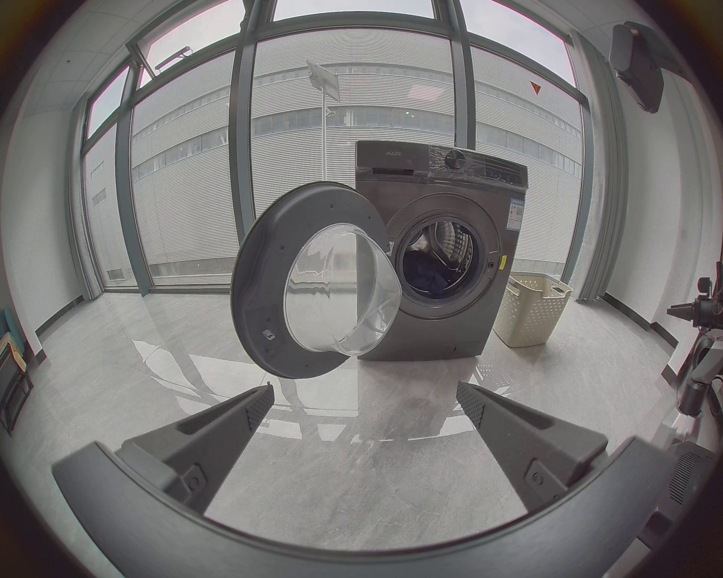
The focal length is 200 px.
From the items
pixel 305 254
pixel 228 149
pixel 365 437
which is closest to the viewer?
pixel 305 254

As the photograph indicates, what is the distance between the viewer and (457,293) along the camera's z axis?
687 mm

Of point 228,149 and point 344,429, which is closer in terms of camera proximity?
point 344,429

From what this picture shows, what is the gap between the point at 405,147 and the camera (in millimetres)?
475

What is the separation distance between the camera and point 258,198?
1.218m

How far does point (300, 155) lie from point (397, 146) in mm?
930

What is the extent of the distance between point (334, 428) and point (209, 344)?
819 millimetres

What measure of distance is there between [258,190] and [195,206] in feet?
1.954

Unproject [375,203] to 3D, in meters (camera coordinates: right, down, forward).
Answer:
(0.043, -0.252, 0.553)

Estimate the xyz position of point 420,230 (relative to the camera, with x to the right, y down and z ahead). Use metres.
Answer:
(0.189, -0.184, 0.588)

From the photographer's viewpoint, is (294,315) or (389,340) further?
(389,340)

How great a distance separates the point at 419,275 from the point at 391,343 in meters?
0.301

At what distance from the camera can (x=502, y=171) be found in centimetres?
47.9

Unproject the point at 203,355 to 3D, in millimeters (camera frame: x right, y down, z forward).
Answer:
(-807, 342, 803)

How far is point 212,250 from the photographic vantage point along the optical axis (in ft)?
4.450

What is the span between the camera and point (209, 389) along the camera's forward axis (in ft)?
2.078

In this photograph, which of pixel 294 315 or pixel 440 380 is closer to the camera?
pixel 294 315

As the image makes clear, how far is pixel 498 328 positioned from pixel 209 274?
2181 millimetres

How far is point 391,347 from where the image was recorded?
79.2cm

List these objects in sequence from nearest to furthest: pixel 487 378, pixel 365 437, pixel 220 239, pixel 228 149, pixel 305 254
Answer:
pixel 305 254 → pixel 365 437 → pixel 487 378 → pixel 228 149 → pixel 220 239

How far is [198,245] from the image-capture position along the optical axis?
1333 millimetres

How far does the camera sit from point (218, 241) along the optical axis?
1.324 meters

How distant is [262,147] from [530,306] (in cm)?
182.8
